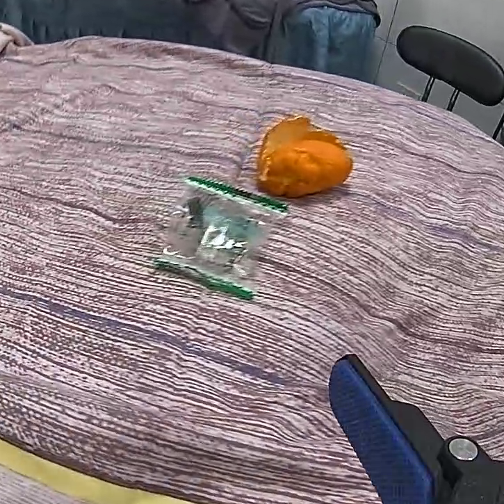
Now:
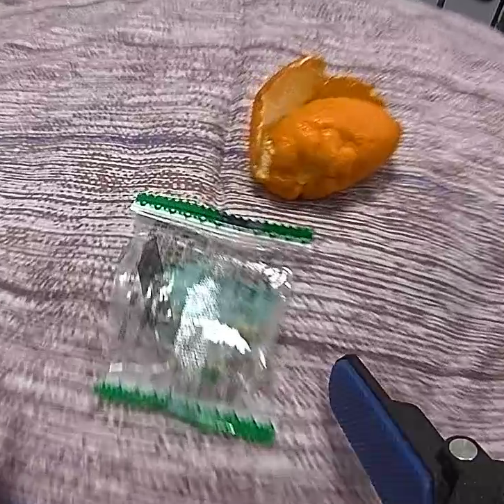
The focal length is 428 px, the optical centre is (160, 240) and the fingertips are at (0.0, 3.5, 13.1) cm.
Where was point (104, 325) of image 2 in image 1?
[162, 235]
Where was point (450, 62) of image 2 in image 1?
[410, 134]
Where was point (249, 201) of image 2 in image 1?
[253, 192]
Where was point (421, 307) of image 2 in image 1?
[357, 267]
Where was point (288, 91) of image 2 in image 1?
[285, 134]
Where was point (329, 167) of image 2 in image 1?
[301, 174]
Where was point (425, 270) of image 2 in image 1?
[360, 246]
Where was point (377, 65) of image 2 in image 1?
[353, 132]
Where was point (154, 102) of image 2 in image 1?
[202, 135]
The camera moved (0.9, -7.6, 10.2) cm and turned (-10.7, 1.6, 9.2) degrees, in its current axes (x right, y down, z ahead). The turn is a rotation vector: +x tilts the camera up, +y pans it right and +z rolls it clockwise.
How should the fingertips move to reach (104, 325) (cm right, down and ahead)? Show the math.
Match in image 1: (162, 235)
Lens distortion: small
Without the rotation = (162, 235) rotated by (10.7, -1.6, -9.2) degrees = (143, 155)
Shift in y = 155 - 325 = -170 px
Pixels from centre = 155 - 240 = -85 px
Depth = (focal length * move down - pixels from centre * move ahead) / shift = (428 * (-7.6) - (-85) * 10.2) / (-170) = (-3252.8 - (-867)) / (-170) = -2385.8 / (-170) = 14.0 cm
Right of the camera = (x - centre x) * depth / focal length = (104 - 160) * 14.0 / 428 = -1.8 cm
Down from the camera = (y - centre y) * depth / focal length = (325 - 240) * 14.0 / 428 = 2.8 cm
Offset = (right, down, depth) - fingertips = (-1.8, 2.8, 14.0) - (0.0, 3.5, 13.1) = (-1.8, -0.7, 0.9) cm
Between the fingers? maybe
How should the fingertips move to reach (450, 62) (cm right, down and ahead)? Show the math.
Match in image 1: (410, 134)
Lens distortion: too large to triangulate
Depth: about 21.1 cm
Right of the camera: about 18.7 cm
Down from the camera: about -11.5 cm
Offset = (right, down, depth) - fingertips = (18.7, -11.5, 21.1) - (0.0, 3.5, 13.1) = (18.7, -15.0, 8.0) cm
Between the fingers? no
